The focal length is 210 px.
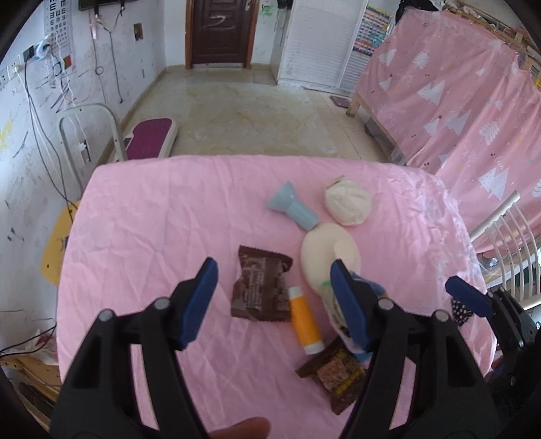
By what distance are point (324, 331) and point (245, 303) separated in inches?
2.81

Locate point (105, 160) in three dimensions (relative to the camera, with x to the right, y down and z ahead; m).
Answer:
(-1.195, -0.376, 1.092)

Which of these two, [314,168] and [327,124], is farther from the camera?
[327,124]

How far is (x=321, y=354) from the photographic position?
5.11 inches

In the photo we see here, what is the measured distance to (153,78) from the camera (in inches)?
67.22

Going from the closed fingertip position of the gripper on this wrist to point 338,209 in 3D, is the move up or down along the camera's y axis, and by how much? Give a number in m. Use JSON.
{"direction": "up", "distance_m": 0.039}

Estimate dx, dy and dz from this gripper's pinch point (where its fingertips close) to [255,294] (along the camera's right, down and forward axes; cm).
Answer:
(-1.3, 2.7, 1.7)

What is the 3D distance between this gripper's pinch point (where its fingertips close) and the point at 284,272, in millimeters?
37

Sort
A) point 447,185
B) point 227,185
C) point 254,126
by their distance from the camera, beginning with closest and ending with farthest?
point 227,185, point 447,185, point 254,126

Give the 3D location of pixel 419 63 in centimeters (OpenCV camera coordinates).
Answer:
(111.1, -114.0, 97.2)

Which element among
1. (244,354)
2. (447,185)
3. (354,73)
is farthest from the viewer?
(354,73)

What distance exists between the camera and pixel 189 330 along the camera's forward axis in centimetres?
6.8

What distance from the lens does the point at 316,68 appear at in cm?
195.2

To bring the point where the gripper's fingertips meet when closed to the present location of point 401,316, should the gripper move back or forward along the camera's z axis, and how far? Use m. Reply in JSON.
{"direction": "back", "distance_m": 0.068}

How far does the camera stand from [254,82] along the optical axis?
6.686ft

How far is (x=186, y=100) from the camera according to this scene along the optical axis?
5.411 feet

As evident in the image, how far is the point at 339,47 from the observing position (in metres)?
1.701

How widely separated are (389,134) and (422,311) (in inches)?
64.57

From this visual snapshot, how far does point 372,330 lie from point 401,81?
1828mm

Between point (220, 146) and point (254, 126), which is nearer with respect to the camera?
point (220, 146)

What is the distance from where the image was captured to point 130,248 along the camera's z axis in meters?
0.159

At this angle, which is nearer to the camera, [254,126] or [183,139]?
[183,139]

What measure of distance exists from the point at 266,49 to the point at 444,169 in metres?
2.510

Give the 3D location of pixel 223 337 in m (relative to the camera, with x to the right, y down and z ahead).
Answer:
(-0.038, 0.096, 0.137)

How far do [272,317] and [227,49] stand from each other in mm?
2978

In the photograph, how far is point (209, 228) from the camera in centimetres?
18.6

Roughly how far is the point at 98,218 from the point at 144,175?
0.245 ft
